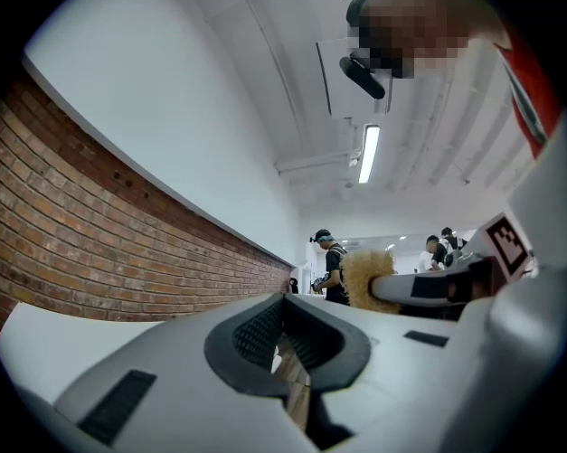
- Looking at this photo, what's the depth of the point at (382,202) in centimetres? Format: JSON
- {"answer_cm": 323}
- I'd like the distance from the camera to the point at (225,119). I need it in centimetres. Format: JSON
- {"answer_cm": 99}
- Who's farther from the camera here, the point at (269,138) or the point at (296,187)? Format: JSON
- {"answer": "point at (296,187)"}
